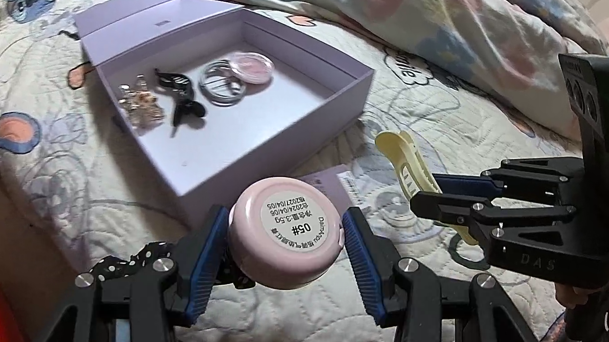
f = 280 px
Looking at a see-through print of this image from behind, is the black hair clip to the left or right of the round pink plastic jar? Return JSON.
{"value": "right"}

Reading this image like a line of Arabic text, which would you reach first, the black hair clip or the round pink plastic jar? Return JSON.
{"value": "the round pink plastic jar"}

